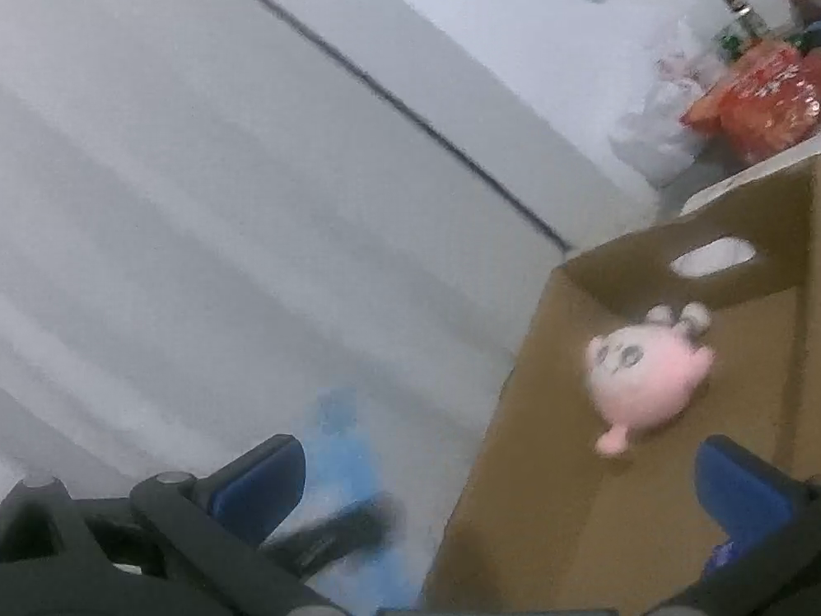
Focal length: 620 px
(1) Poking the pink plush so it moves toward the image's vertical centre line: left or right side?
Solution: Right
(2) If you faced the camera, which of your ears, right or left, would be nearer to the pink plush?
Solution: Left
